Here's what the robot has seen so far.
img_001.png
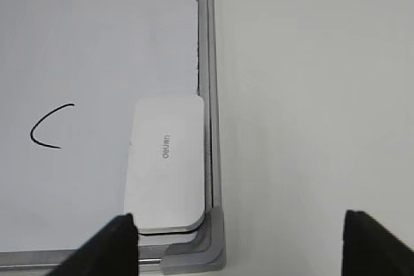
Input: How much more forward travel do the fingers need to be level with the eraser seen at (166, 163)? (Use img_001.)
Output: Counting only the direction the gripper points, the eraser seen at (166, 163) is ahead of the jaw tips by 20.8 centimetres.
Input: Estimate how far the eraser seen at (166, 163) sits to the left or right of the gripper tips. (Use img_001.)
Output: With respect to the gripper tips, the lateral displacement of the eraser seen at (166, 163) is 5.3 centimetres to the left.
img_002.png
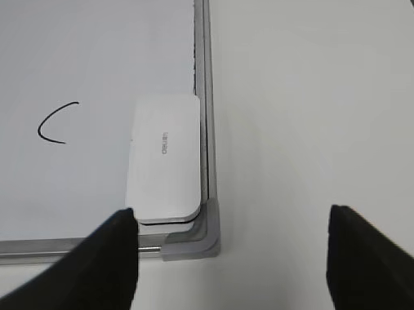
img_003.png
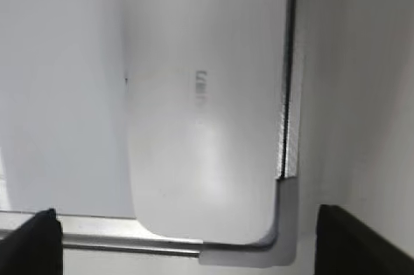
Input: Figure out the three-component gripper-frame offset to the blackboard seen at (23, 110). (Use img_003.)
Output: Expressed in the hand's own frame, the displacement to the blackboard seen at (23, 110) is 8.0 centimetres to the left, 0.0 centimetres up and 10.6 centimetres forward.
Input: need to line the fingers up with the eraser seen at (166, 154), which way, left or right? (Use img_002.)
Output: The side of the gripper that the eraser seen at (166, 154) is on is the left.
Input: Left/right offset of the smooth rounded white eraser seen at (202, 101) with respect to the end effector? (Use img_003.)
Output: Relative to the jaws, the side-to-side position of the smooth rounded white eraser seen at (202, 101) is 0.7 centimetres to the right.
